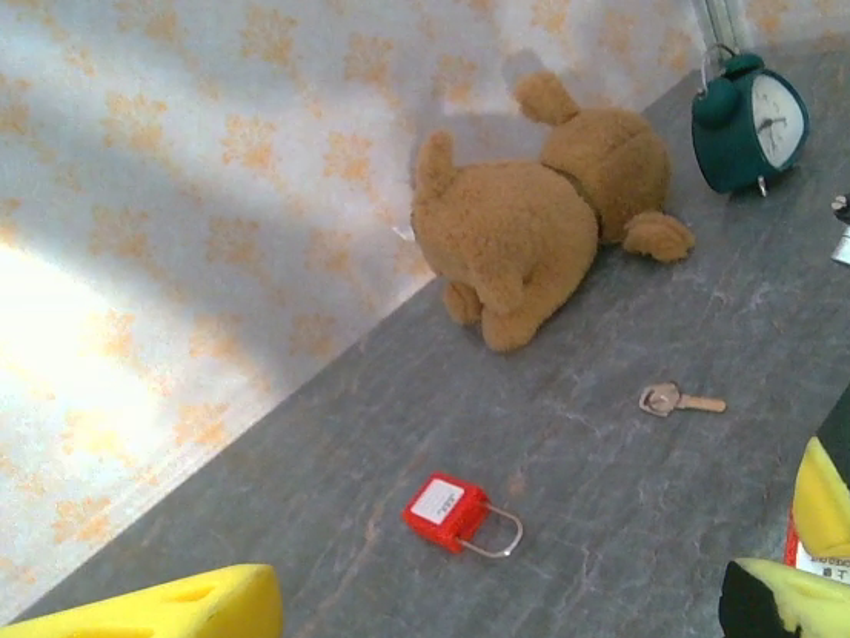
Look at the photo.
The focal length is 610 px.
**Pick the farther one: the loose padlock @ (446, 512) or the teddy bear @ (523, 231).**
The farther one is the teddy bear.

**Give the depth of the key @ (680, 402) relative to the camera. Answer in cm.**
Around 36.7 centimetres.

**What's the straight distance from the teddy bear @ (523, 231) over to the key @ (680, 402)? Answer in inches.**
About 6.9 inches.

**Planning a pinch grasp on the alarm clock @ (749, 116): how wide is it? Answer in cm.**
roughly 9.2 centimetres

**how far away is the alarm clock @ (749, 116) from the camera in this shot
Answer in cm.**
Close to 45.1 centimetres.

